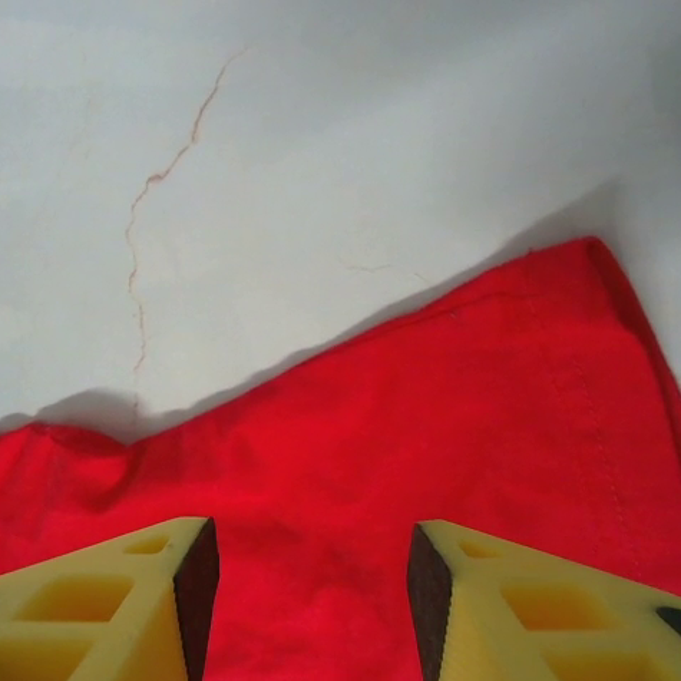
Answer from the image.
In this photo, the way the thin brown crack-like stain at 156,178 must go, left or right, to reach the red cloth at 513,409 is right.
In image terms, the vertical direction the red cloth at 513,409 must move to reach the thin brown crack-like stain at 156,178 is up.
